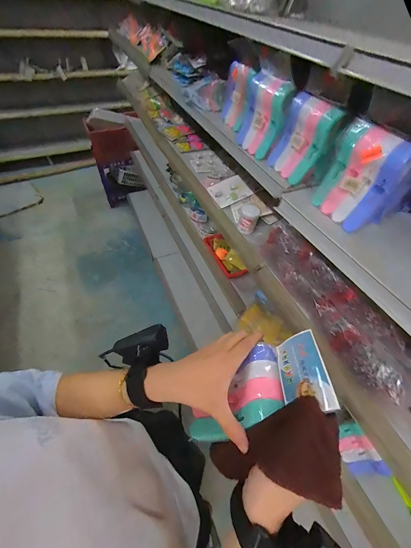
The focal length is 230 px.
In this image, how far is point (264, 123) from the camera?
1.602 ft

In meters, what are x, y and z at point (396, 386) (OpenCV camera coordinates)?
(0.323, 0.191, 0.398)

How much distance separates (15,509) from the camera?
16.0 centimetres

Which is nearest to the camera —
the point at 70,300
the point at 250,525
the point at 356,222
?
the point at 250,525

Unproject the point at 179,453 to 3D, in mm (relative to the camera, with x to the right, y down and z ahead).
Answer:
(-45, 309, 404)

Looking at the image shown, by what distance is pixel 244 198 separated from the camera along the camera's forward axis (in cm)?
79.8

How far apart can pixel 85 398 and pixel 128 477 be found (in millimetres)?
101

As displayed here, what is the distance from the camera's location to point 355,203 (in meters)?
0.364

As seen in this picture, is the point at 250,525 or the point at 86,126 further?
the point at 86,126

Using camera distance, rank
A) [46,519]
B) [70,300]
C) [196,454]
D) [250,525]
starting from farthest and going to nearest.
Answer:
[70,300]
[196,454]
[250,525]
[46,519]

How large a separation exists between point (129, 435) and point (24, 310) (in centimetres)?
173.9

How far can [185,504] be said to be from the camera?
34.7cm

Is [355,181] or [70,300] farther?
[70,300]

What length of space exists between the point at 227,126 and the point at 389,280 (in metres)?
0.556

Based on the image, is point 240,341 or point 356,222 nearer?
point 240,341

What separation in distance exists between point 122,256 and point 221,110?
1401 millimetres

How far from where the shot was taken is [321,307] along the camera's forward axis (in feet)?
1.598

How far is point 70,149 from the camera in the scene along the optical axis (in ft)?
7.353

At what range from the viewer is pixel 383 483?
0.712 meters

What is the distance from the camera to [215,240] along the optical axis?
0.966 metres

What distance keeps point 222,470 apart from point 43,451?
0.195m

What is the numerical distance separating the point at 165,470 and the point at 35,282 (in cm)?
175.8

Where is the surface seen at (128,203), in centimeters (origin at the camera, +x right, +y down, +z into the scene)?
(-75.1, -69.3, 229.6)
